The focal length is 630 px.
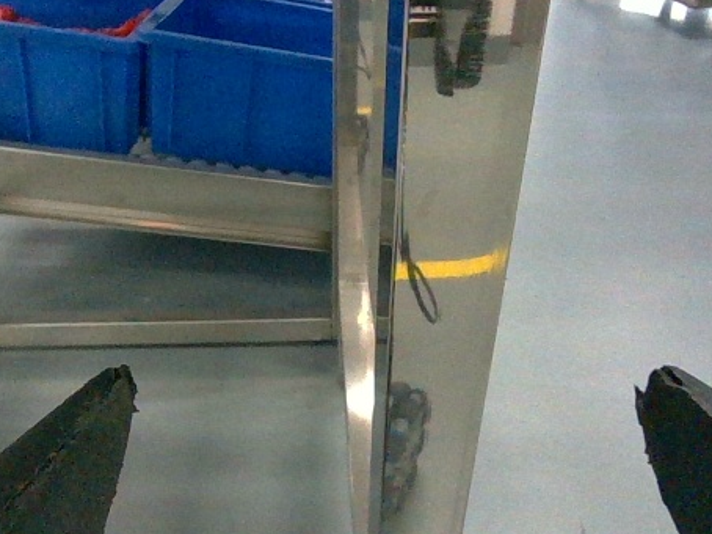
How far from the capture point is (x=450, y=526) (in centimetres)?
29.5

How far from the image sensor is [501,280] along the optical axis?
0.215 metres

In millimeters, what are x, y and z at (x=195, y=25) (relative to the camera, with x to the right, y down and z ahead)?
(-273, -408, 1033)

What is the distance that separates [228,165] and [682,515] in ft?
2.751

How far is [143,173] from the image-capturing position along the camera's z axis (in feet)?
2.730

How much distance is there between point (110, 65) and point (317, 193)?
319 millimetres

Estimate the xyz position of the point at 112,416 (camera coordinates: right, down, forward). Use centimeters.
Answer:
(-3.7, 2.3, 9.4)

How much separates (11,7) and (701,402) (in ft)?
4.038

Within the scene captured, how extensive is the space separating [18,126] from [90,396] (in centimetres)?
87.7

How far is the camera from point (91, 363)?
943 mm

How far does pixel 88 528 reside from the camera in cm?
8.8

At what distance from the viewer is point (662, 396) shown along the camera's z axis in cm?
9.6

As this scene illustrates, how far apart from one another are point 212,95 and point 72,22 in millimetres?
422

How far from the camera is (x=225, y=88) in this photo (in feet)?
2.703

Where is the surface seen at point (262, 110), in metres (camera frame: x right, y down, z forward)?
(-0.129, -0.214, 0.848)

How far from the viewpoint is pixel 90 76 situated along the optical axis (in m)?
0.794

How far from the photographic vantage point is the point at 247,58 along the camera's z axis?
0.800m

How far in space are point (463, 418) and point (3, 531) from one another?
20.2 centimetres
